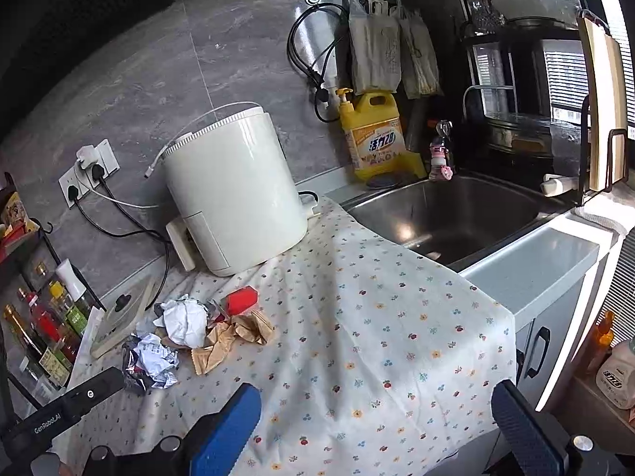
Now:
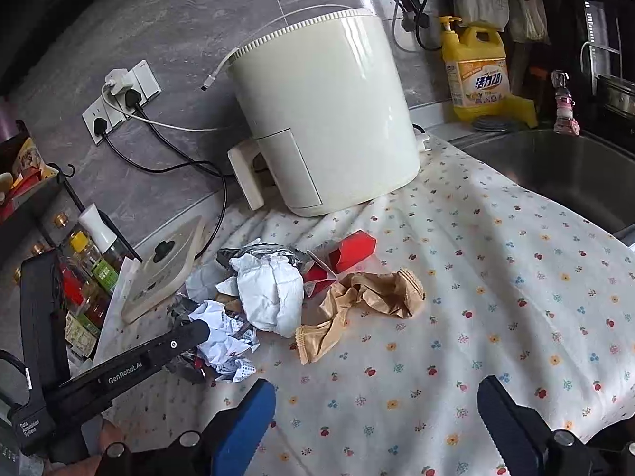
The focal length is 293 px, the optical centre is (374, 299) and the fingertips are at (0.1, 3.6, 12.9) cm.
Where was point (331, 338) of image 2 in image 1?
[215, 358]
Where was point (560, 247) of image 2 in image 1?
[383, 283]
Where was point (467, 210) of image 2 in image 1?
[325, 263]
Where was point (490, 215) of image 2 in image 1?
[335, 265]
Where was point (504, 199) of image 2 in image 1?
[353, 251]
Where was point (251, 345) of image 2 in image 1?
[174, 364]
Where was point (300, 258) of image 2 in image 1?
[210, 307]
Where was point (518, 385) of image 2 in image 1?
[321, 383]
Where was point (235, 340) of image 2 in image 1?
[165, 361]
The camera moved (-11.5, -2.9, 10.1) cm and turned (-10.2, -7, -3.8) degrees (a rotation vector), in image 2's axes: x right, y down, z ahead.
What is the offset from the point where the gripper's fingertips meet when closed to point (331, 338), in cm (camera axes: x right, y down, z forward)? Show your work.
Match in image 1: (215, 358)
Lens distortion: too large to triangulate
Estimated depth ≈ 22.2 cm
Right of the camera = (x − centre x) × depth ÷ focal length = (331 − 374) × 22.2 ÷ 293 = -3.3 cm
Down from the camera = (y − centre y) × depth ÷ focal length = (338 − 299) × 22.2 ÷ 293 = 3.0 cm
From the fingertips = (right, down, depth) − fingertips = (-3.3, 3.0, 22.2) − (0.1, 3.6, 12.9) = (-3.4, -0.6, 9.3) cm
Between the fingers? no
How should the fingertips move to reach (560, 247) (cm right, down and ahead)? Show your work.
Match in image 1: (383, 283)
Lens distortion: too large to triangulate
Estimated depth ≈ 22.4 cm
Right of the camera ≈ 16.9 cm
Down from the camera ≈ -4.7 cm
From the fingertips = (right, down, depth) − fingertips = (16.9, -4.7, 22.4) − (0.1, 3.6, 12.9) = (16.8, -8.3, 9.5) cm
Between the fingers? no
